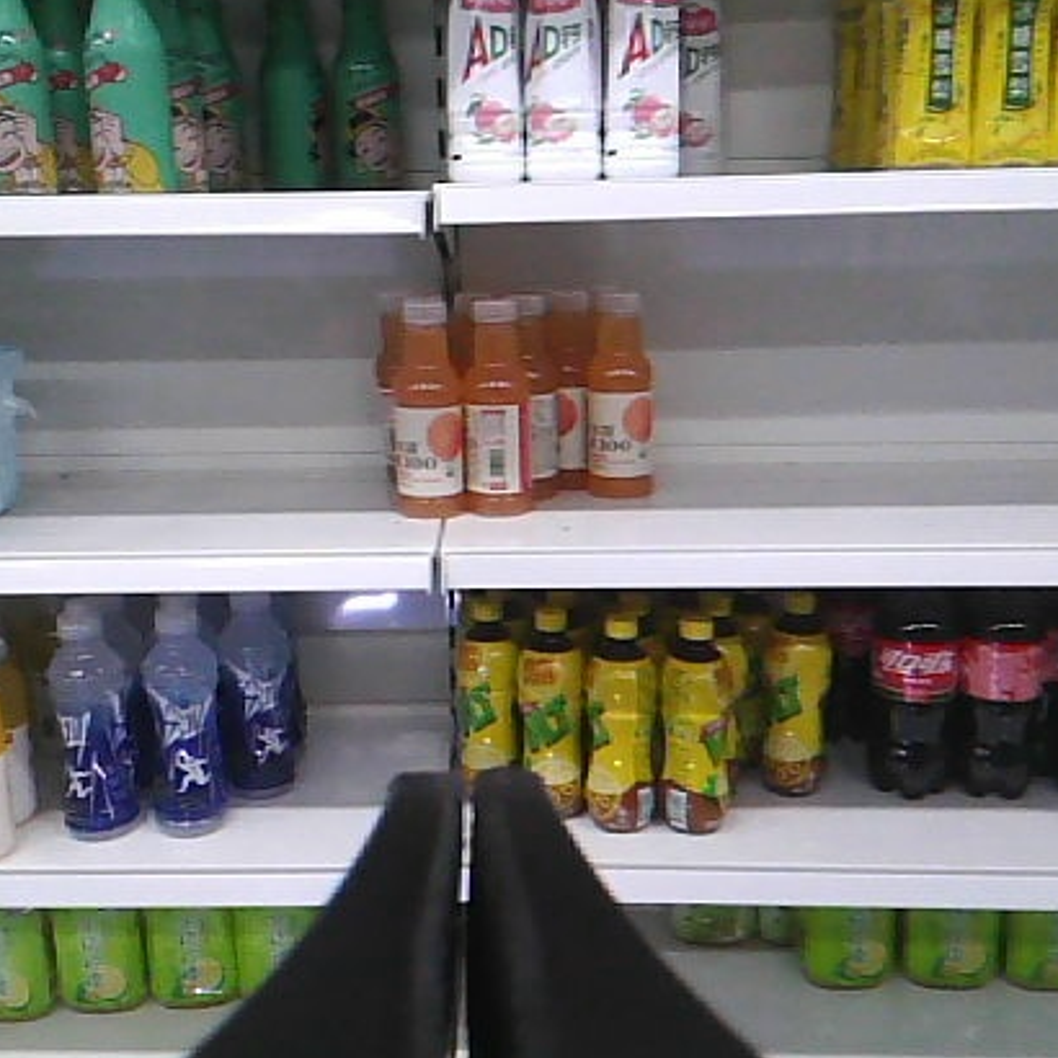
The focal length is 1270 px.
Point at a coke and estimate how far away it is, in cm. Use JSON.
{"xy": [914, 648], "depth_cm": 102.6}
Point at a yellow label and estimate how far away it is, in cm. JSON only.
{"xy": [1028, 58], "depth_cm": 102.3}
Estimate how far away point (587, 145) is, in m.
1.061
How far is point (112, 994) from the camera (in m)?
1.137
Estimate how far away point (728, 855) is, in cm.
100.9
